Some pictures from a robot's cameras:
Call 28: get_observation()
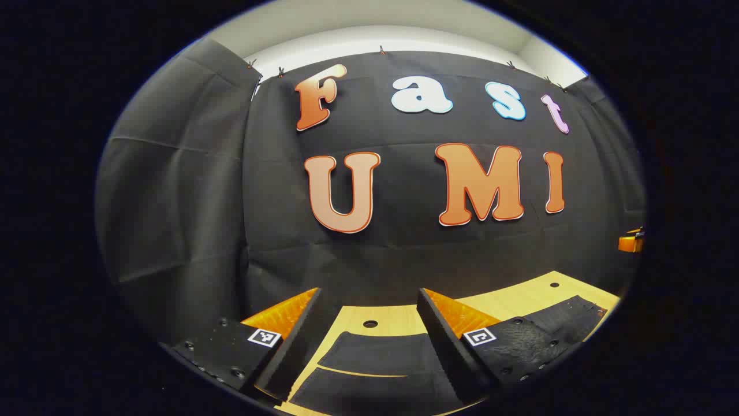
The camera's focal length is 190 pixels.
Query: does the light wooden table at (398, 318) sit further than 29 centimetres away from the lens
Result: yes
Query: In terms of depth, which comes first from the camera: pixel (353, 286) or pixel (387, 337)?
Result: pixel (387, 337)
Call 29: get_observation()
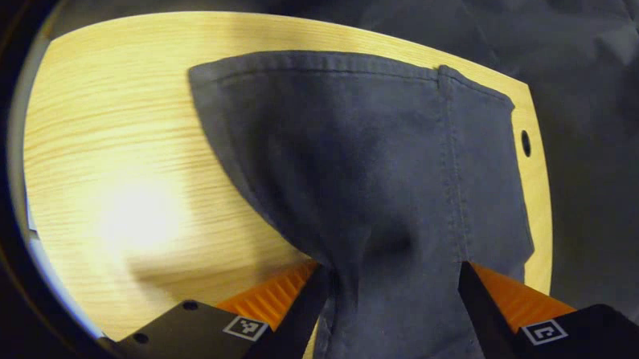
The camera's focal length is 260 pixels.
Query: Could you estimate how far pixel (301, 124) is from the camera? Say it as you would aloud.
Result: sixteen centimetres
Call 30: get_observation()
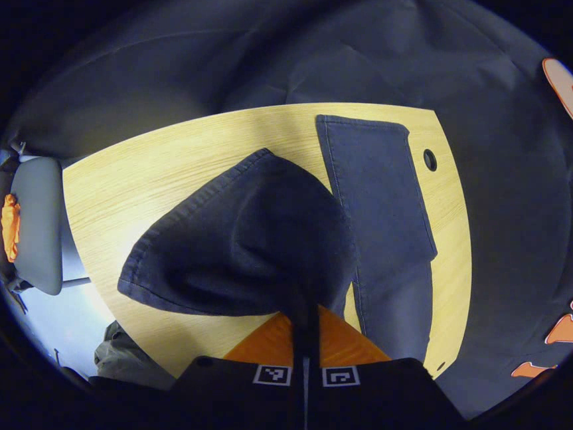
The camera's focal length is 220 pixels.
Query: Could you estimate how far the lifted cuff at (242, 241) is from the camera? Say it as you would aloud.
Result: twenty-three centimetres
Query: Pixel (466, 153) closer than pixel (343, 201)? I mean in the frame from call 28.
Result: yes
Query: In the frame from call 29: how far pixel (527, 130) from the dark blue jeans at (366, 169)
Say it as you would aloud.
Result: forty-two centimetres
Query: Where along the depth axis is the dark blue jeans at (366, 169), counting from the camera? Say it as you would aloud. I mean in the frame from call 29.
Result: eighteen centimetres
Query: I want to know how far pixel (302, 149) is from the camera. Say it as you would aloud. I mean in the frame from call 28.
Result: sixty-nine centimetres
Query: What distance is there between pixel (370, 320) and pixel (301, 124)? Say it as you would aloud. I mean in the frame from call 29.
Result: seventeen centimetres
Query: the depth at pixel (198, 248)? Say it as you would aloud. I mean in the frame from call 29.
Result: fourteen centimetres
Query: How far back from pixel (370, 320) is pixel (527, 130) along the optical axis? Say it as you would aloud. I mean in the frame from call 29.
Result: twenty centimetres
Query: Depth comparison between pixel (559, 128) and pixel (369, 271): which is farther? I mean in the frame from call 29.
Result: pixel (559, 128)
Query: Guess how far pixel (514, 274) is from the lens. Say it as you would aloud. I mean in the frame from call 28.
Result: fifty-seven centimetres
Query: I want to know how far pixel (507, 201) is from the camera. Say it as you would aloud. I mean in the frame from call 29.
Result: twenty-eight centimetres
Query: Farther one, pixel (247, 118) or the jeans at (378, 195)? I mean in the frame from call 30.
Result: the jeans at (378, 195)
